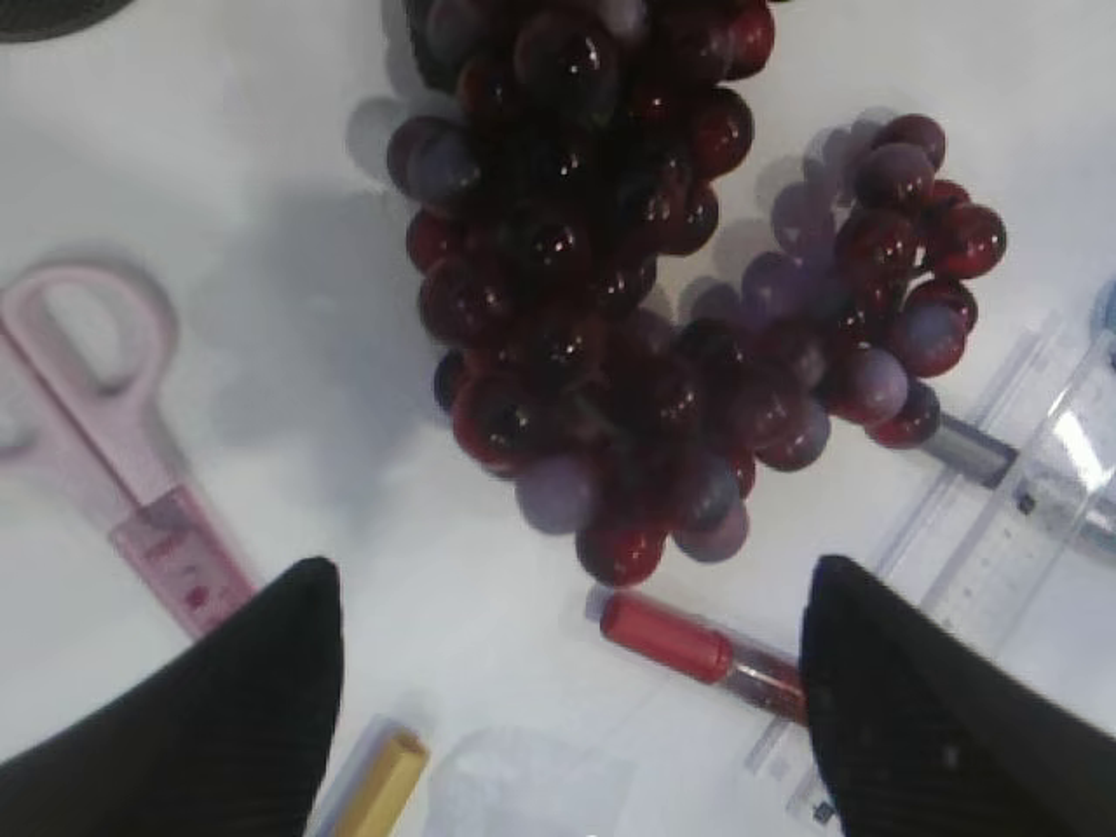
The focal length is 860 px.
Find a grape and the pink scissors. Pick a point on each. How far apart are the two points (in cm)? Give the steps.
Grape: pixel (916, 422), depth ≈ 21.0 cm
Pink scissors: pixel (95, 443), depth ≈ 18.3 cm
Difference across the image ≈ 18.5 cm
Depth difference = 21.0 - 18.3 = 2.7 cm
Straight-line distance = sqrt(difference across the image^2 + depth difference^2) = sqrt(18.5^2 + 2.7^2) = 18.7 cm
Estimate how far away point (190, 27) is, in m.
0.187
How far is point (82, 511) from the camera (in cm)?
18.5
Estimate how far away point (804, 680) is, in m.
0.120
